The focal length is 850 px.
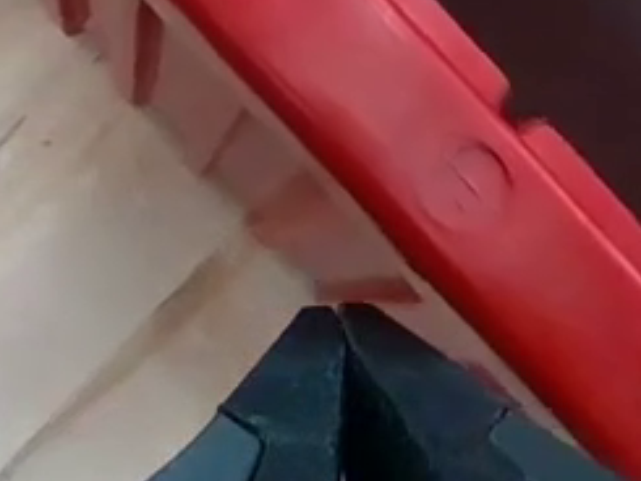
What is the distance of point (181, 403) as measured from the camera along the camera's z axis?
0.279m

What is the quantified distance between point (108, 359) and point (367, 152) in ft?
0.653

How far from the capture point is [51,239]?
0.897 ft

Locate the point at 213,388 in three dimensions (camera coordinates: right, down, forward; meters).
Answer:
(-0.036, 0.049, 0.282)

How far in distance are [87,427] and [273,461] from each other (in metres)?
0.224

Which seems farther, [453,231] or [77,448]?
[77,448]

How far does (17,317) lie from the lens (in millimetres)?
270

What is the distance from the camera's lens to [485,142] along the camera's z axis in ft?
0.317

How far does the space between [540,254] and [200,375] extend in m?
0.199

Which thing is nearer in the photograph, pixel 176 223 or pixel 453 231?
pixel 453 231

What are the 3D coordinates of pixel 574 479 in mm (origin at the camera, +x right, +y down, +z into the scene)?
(18, 17, 64)

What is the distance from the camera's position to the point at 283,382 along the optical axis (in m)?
0.080

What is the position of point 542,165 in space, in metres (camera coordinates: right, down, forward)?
(0.025, -0.009, 0.098)

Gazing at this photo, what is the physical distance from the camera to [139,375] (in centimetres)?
27.7

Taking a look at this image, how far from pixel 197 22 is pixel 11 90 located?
197mm

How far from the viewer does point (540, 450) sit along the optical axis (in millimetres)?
69

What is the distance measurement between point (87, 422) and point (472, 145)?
21.0 cm

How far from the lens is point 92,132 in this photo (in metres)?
0.278

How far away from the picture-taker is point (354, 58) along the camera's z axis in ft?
0.317

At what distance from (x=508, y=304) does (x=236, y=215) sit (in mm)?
196

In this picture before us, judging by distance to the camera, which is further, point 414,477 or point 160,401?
point 160,401
